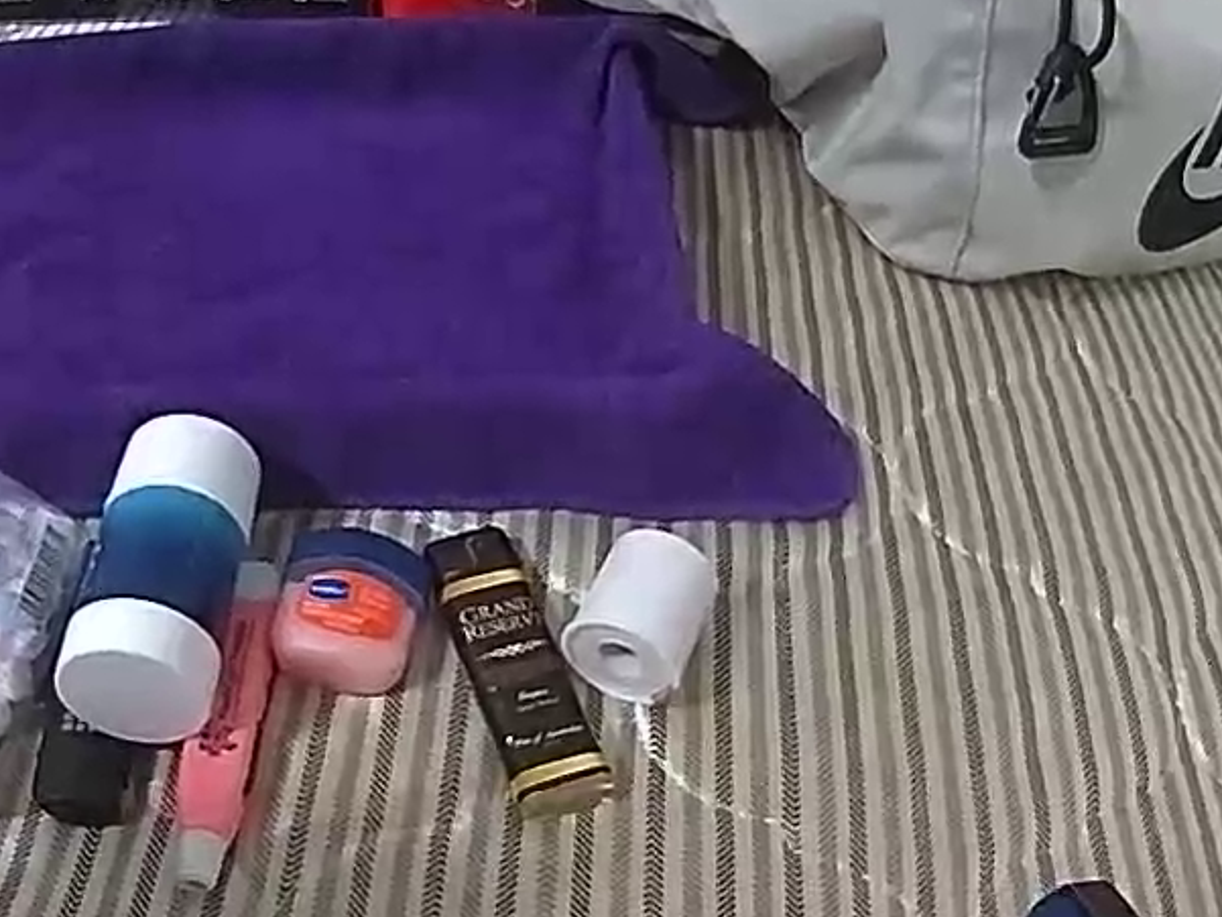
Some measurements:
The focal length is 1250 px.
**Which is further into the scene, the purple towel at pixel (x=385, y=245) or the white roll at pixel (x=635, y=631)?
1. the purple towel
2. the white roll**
1

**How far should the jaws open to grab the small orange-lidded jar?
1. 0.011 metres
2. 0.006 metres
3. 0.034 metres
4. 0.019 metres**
3

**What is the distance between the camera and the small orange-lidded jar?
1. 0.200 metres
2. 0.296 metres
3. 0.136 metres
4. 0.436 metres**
2

